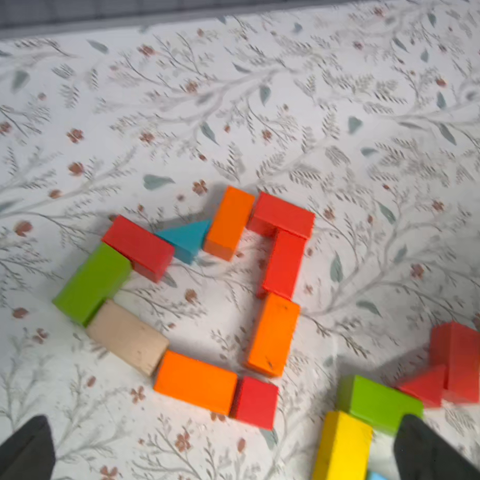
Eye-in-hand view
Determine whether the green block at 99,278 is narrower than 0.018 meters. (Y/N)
N
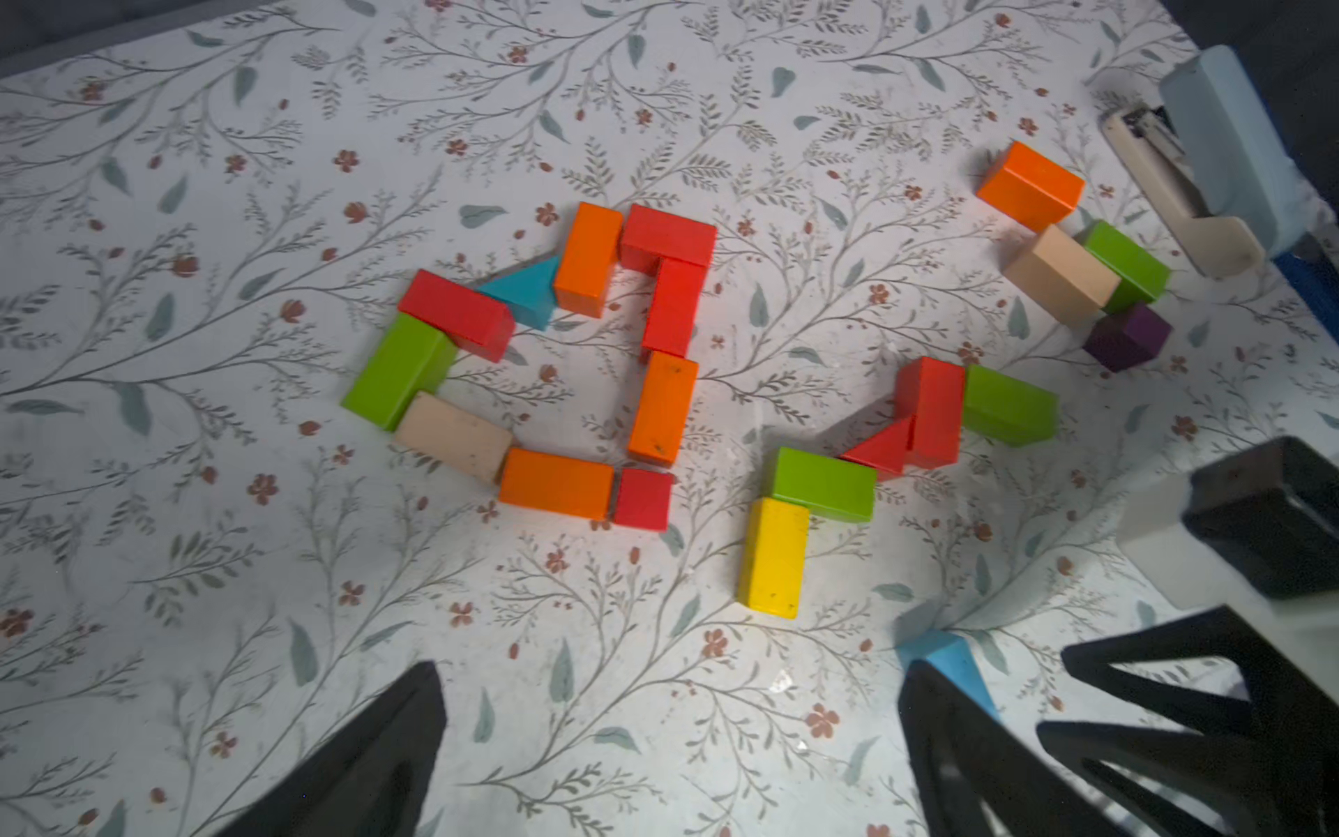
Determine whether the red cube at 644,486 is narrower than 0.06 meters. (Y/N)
Y
